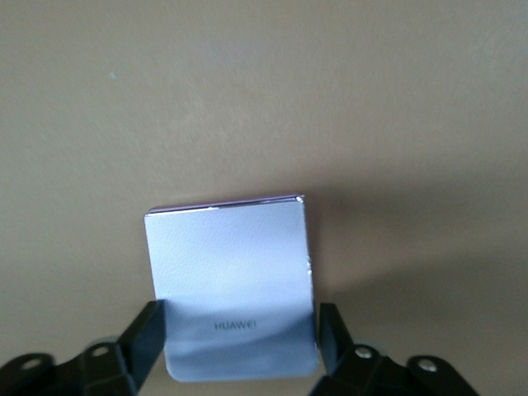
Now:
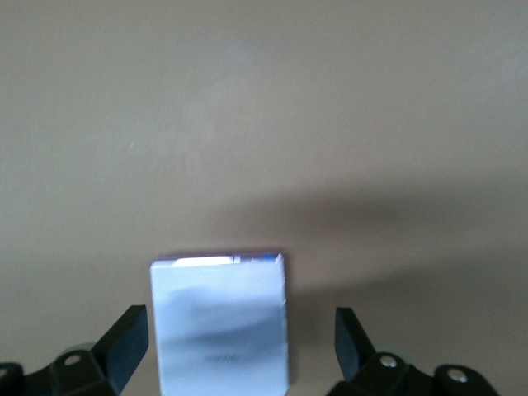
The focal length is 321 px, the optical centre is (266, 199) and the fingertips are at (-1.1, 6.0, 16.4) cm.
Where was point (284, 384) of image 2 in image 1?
[312, 356]
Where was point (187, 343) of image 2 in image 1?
[194, 310]
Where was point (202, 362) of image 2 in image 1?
[212, 331]
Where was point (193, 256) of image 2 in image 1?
[194, 205]
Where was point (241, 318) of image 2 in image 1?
[257, 275]
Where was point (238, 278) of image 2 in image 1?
[252, 223]
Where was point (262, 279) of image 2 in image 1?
[281, 223]
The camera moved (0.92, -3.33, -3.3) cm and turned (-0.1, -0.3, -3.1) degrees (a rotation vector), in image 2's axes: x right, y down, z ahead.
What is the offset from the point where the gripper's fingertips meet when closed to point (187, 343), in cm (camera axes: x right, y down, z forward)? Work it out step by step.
Same point in image 1: (194, 310)
Lens distortion: small
Corrected for the turn = (194, 310) rotated by (0.1, 0.3, 3.1) degrees = (190, 305)
Parallax in y = 305 - 343 = -38 px
Pixels from centre = 305 - 199 = 106 px
Depth = (focal length * move down - pixels from centre * move ahead) / parallax = (321 * (-3.33) - 106 * (-3.3)) / (-38) = (-1068.93 - (-349.8)) / (-38) = -719.13 / (-38) = 18.9 cm
Right of the camera = (x - centre x) * depth / focal length = (187 - 266) * 18.9 / 321 = -4.7 cm
Down from the camera = (y - centre y) * depth / focal length = (343 - 199) * 18.9 / 321 = 8.5 cm
Offset = (right, down, depth) - fingertips = (-4.7, 8.5, 18.9) - (-1.1, 6.0, 16.4) = (-3.6, 2.5, 2.5) cm
Between the fingers? no
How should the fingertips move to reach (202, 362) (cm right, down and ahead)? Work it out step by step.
Same point in image 1: (212, 331)
Lens distortion: small
Corrected for the turn = (212, 331) rotated by (0.1, 0.3, 3.1) degrees = (207, 327)
Parallax in y = 327 - 362 = -35 px
Pixels from centre = 327 - 199 = 128 px
Depth = (focal length * move down - pixels from centre * move ahead) / parallax = (321 * (-3.33) - 128 * (-3.3)) / (-35) = (-1068.93 - (-422.4)) / (-35) = -646.53 / (-35) = 18.5 cm
Right of the camera = (x - centre x) * depth / focal length = (202 - 266) * 18.5 / 321 = -3.7 cm
Down from the camera = (y - centre y) * depth / focal length = (362 - 199) * 18.5 / 321 = 9.4 cm
Offset = (right, down, depth) - fingertips = (-3.7, 9.4, 18.5) - (-1.1, 6.0, 16.4) = (-2.6, 3.4, 2.1) cm
Between the fingers? no
